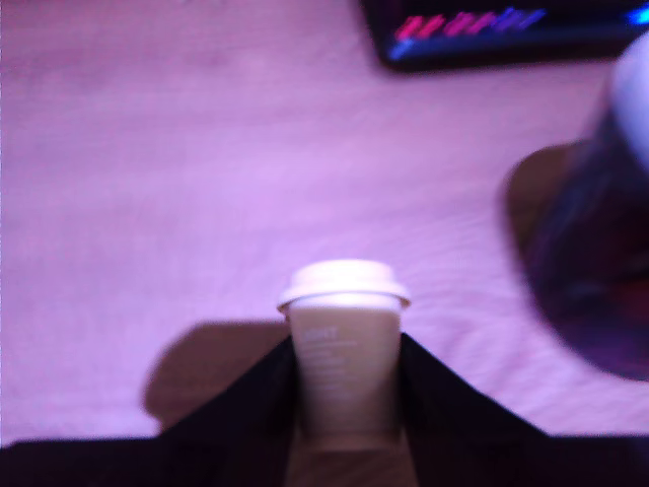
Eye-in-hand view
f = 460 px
### Can you estimate how far the spot at (x=589, y=139) is from the spot at (x=188, y=285), in centimeters?
About 13.3 cm apart.

### Depth estimate for the spot at (x=369, y=39), please. I need it in centimeters.
Estimated at 23.8 cm.

### Can you measure the spot at (x=249, y=338) to the spot at (x=227, y=28), in centimeters?
It comes to 17.0 cm.

### So how far away from us is the spot at (x=227, y=28) in this picture, in centimeters?
Around 23.9 cm.

### Report the depth value at the spot at (x=55, y=144). I need it in centimeters.
It's about 19.4 cm away.

